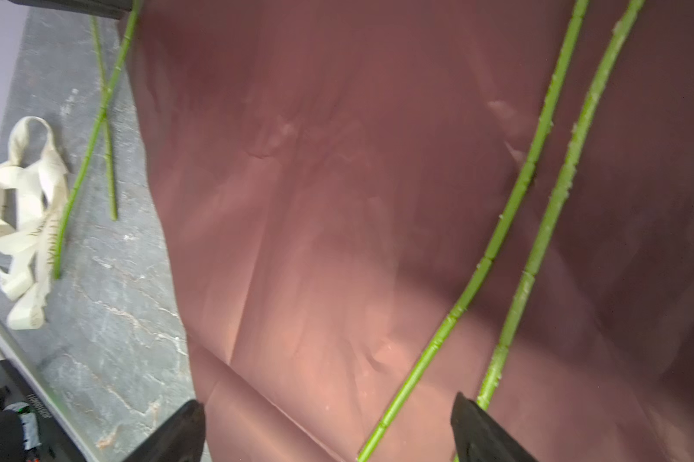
> Would shifting the gripper to the left, as the camera sees it, shrink its sideways misalignment with the cream ribbon near (39, 182)?
Yes
> Suppose something hits the long green stem near (544, 123) on the side opposite the cream ribbon near (39, 182). Does the long green stem near (544, 123) move right or left in the image?
Left
> Does the long green stem near (544, 123) lie within pixel columns width / 2 to width?
Yes
> If the cream ribbon near (39, 182) is ranked as more distant from the camera than the long green stem near (544, 123), is that ranking correct or wrong?
Correct
